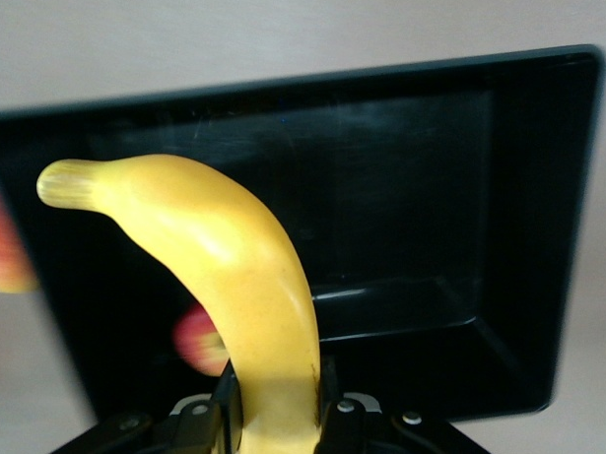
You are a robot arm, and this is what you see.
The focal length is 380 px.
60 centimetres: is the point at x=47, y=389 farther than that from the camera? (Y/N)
N
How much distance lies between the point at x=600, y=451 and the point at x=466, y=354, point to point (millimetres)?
276 millimetres
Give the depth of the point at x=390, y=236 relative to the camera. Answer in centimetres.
32.5 centimetres
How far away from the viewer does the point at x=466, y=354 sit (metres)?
0.323 metres
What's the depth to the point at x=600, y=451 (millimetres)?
432 millimetres
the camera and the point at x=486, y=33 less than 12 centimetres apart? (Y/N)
N
